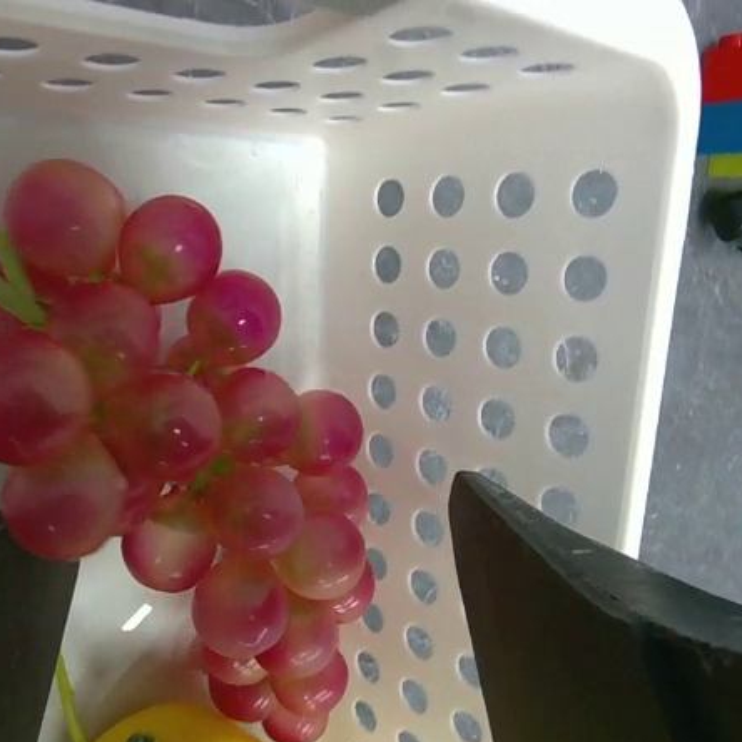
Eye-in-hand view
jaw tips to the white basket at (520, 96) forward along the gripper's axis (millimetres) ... 39
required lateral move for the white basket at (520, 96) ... right
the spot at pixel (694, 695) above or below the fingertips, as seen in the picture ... below
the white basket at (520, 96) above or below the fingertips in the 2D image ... above
